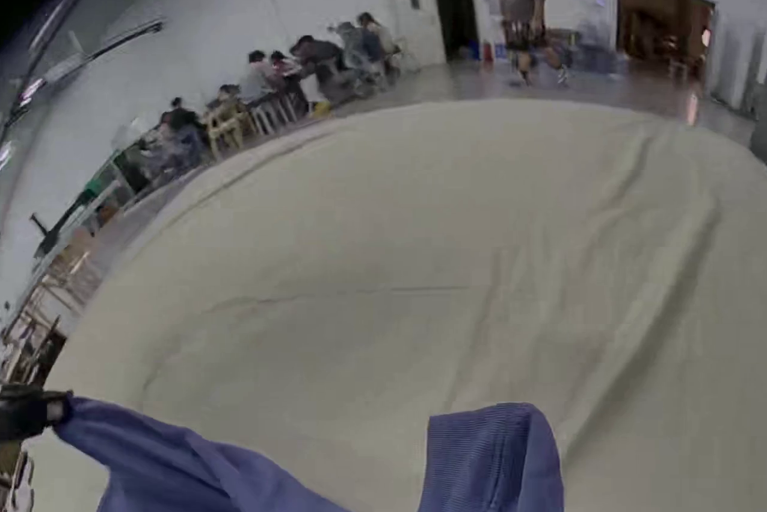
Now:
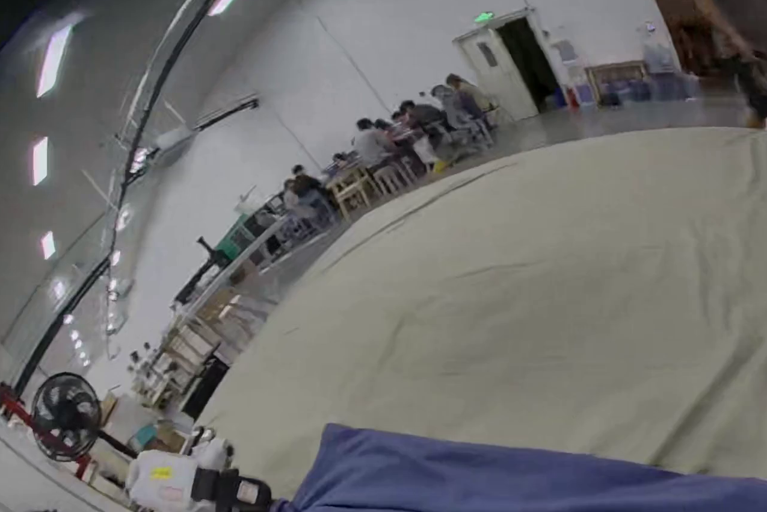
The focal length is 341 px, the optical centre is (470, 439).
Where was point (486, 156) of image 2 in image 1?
[372, 103]
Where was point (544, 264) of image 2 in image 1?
[291, 303]
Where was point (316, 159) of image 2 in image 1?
[203, 89]
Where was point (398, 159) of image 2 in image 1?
[281, 97]
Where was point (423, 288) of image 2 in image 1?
[183, 317]
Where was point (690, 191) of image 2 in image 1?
[526, 191]
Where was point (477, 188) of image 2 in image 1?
[300, 158]
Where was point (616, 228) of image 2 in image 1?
[397, 248]
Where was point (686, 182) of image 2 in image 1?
[529, 177]
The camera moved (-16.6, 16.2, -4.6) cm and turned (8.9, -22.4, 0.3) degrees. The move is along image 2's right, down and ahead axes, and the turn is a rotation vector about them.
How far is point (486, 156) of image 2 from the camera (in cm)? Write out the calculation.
Same point in image 1: (372, 103)
Lens distortion: too large to triangulate
Depth by eye ≈ 323.8 cm
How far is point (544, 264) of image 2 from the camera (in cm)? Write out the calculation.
Same point in image 1: (291, 303)
Lens distortion: too large to triangulate
Depth by eye ≈ 45.3 cm
